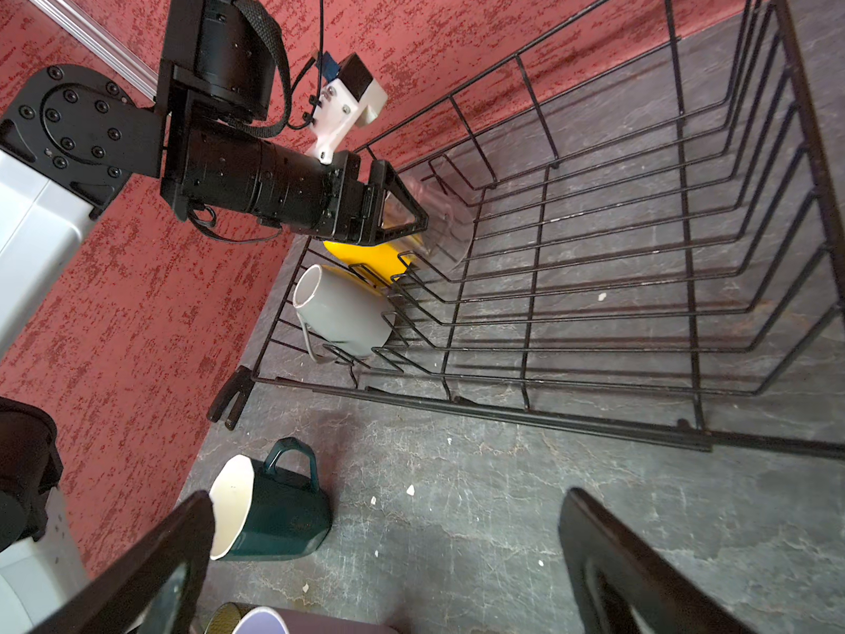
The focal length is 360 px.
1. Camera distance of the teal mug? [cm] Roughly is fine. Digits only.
33
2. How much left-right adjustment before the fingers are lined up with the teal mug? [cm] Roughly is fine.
11 to the left
